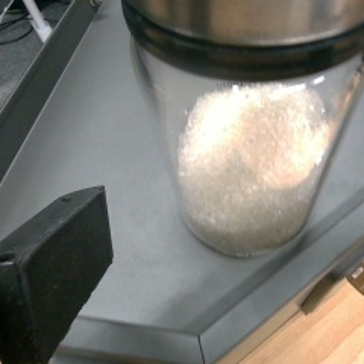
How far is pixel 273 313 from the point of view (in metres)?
0.09

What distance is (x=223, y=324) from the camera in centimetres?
9.3

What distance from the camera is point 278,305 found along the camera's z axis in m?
0.09

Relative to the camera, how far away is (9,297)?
0.199 feet

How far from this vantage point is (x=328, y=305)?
0.21m

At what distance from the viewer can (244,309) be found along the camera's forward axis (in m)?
0.09

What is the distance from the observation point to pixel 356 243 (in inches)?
4.05

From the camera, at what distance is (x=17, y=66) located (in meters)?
1.60
